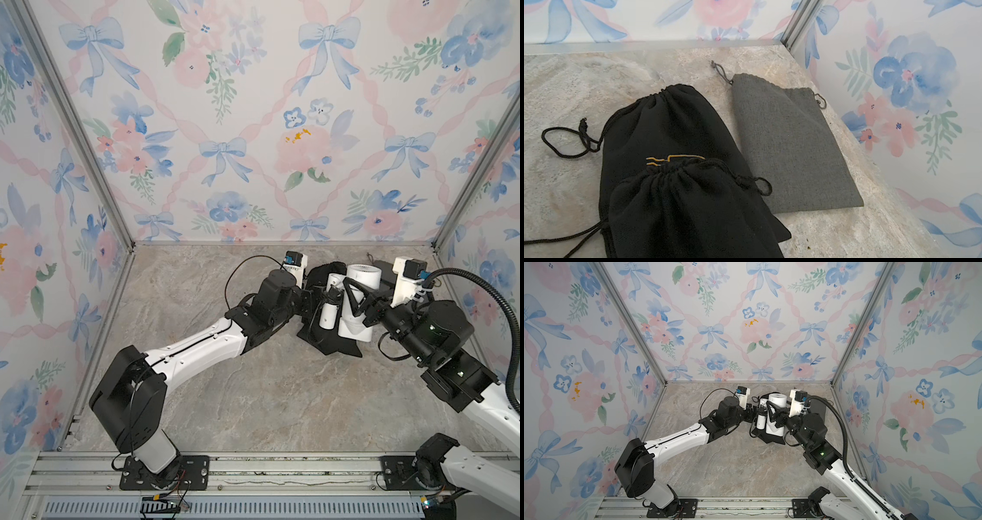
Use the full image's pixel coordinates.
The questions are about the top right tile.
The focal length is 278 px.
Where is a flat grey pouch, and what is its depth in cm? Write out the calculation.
Location: (792, 150)
Edges: (758, 77), (816, 209)
Span in the image = √((816 − 758)² + (209 − 77)²) = 144 px
True span ≈ 23.6 cm
Distance = focal length × true span / span in the image = 278 × 23.6 / 144 = 45.6 cm
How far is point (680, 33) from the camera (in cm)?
53.6
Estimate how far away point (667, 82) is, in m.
0.455
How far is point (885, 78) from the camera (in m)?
0.598
